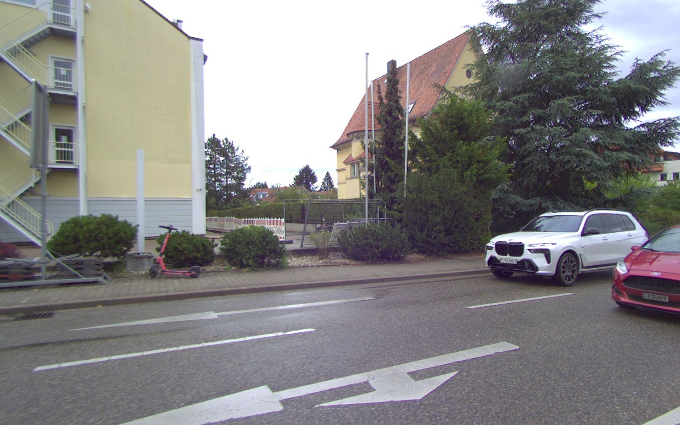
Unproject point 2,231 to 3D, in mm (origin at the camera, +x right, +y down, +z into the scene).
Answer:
(-15390, 833, 17043)

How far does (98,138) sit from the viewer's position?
743 inches

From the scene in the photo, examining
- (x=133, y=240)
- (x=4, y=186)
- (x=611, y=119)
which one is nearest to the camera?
(x=133, y=240)

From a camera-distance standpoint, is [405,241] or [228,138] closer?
[405,241]

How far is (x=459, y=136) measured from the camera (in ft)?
46.8

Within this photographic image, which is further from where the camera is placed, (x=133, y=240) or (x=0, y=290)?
(x=133, y=240)

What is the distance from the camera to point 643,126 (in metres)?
19.0

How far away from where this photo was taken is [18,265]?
748cm

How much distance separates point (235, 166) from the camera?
64.6m

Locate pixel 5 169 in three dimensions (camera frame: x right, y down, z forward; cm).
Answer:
(-1532, -191, 1707)

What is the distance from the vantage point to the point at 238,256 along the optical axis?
10.1 metres

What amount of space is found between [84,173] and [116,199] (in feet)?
6.03

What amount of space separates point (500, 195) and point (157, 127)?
61.9 feet

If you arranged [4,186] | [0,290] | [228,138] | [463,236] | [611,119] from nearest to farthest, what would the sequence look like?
[0,290] → [463,236] → [4,186] → [611,119] → [228,138]

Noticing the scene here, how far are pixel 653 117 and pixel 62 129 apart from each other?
104ft

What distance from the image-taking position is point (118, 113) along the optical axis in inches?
763

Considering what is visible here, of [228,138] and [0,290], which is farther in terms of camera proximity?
[228,138]

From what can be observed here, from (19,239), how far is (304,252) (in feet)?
47.5

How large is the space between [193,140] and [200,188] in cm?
263

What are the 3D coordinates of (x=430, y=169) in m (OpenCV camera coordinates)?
(3.47, -1.60, 14.31)

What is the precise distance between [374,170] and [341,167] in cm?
2404

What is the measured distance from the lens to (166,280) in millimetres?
8504

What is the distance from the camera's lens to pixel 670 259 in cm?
609
